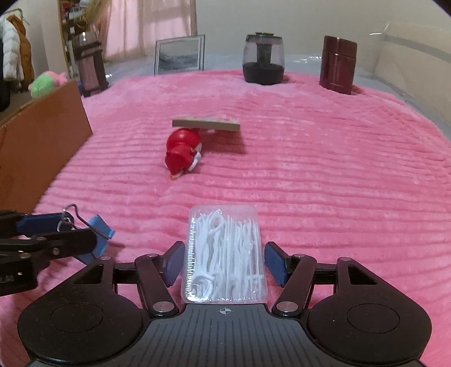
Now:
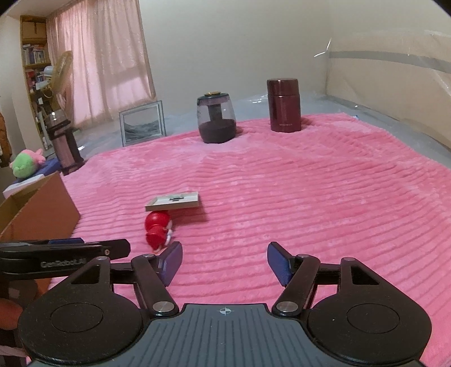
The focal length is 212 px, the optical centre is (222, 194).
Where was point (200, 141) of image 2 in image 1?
[242, 79]
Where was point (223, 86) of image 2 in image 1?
hidden
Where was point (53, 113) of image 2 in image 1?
[83, 34]
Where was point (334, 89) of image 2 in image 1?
[383, 72]
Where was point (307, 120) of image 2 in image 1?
[357, 88]
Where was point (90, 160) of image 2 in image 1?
[116, 84]
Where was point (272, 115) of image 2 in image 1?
[323, 72]
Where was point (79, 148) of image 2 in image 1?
[107, 75]
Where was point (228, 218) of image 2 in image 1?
[272, 155]
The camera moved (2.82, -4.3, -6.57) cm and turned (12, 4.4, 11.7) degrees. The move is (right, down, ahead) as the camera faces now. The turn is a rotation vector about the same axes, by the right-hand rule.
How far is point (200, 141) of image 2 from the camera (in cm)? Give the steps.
Same point in image 1: (242, 79)
Lens distortion: too large to triangulate
Estimated depth ≈ 70.2 cm
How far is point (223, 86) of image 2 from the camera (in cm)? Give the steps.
Same point in image 1: hidden, so can't triangulate
Estimated depth ≈ 129.3 cm
